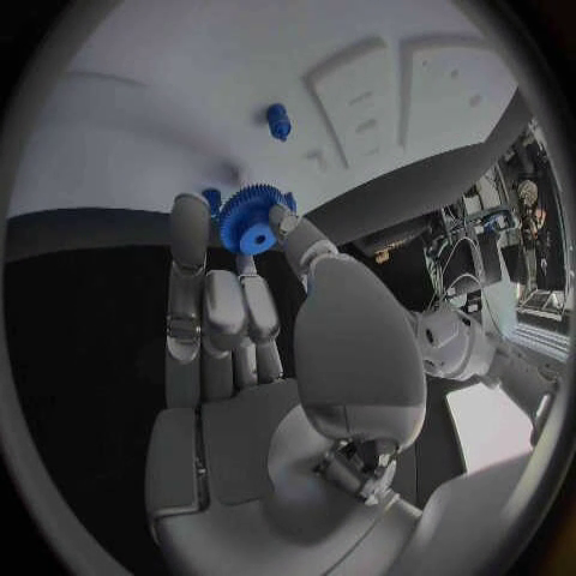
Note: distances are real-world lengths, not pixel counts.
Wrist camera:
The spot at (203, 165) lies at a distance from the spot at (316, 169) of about 111 mm.
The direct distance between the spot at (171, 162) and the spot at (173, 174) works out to 12 mm.
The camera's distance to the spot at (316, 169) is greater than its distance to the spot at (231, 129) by 67 mm.
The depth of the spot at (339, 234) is 467 mm.
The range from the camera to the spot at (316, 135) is 108 mm.
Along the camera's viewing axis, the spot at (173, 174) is 100 mm out.
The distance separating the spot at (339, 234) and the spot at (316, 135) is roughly 388 mm.
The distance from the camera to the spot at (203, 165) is 105 mm.
